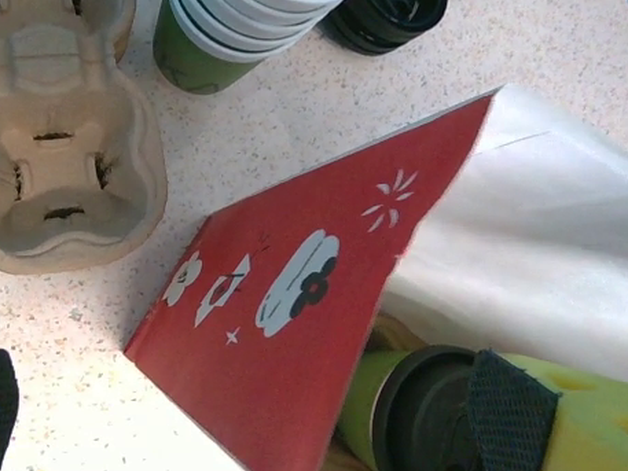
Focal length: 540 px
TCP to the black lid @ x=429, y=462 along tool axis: 10.2 cm
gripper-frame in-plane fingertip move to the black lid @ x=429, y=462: 9.1 cm right / 16.5 cm down
